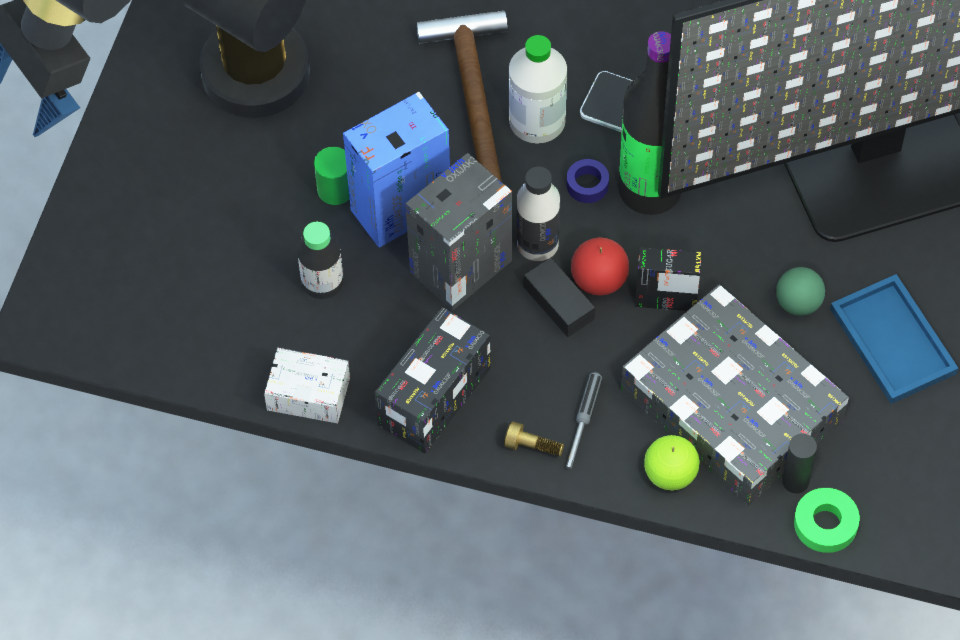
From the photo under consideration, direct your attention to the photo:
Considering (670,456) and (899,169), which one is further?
(899,169)

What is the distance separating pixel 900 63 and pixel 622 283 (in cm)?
40.7

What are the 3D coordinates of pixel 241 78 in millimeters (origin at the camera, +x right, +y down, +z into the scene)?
(-289, -293, 3333)

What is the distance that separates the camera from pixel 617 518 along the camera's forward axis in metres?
3.097

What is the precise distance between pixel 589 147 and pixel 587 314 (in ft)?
0.813

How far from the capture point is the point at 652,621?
12.481 ft

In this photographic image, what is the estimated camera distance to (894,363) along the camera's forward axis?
3.176 meters

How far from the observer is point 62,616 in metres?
3.818

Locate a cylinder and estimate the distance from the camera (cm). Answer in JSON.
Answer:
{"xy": [332, 175], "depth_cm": 324.3}

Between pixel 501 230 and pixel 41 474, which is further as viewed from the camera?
pixel 41 474

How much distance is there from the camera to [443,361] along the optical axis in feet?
10.152

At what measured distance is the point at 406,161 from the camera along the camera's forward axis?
3.144 metres

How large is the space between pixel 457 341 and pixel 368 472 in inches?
33.41

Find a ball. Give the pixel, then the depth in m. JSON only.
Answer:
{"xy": [800, 291], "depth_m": 3.167}

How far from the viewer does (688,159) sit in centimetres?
314.6

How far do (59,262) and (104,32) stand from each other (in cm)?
111.7

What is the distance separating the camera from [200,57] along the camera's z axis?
11.037 feet

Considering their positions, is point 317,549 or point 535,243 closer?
point 535,243

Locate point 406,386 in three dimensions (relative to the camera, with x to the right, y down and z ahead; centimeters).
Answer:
(-8.2, 7.4, 307.9)
